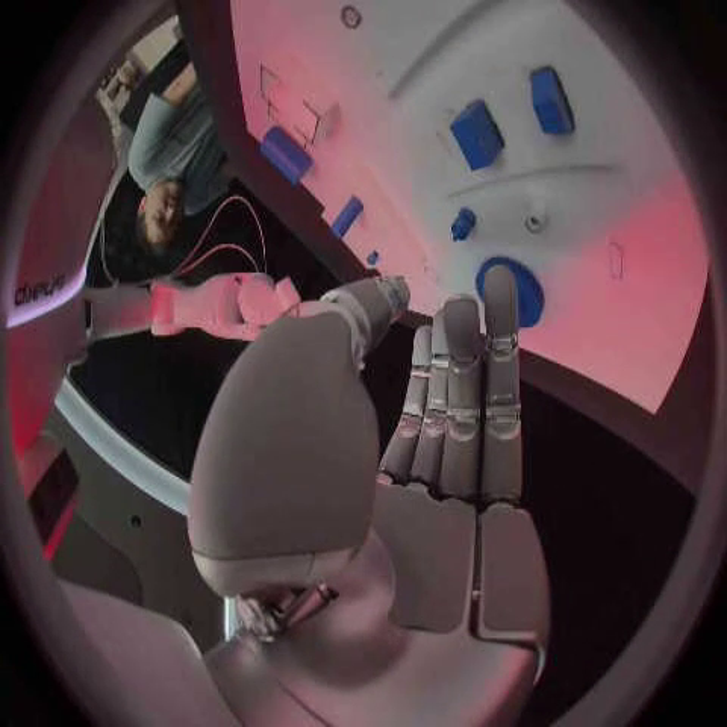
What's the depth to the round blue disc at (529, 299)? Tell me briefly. It's about 128 mm away.
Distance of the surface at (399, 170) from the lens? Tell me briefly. 138 mm or so.
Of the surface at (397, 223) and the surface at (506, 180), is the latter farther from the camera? no
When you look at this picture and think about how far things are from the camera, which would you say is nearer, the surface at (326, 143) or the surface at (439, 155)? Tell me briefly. Pretty sure it's the surface at (439, 155).
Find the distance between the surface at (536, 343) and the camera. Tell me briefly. The depth is 173 mm.
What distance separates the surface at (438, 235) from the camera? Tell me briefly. Close to 171 mm.
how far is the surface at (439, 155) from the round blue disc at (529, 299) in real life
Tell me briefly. I'd say 107 mm.
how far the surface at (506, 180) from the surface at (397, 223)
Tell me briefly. The distance is about 131 mm.
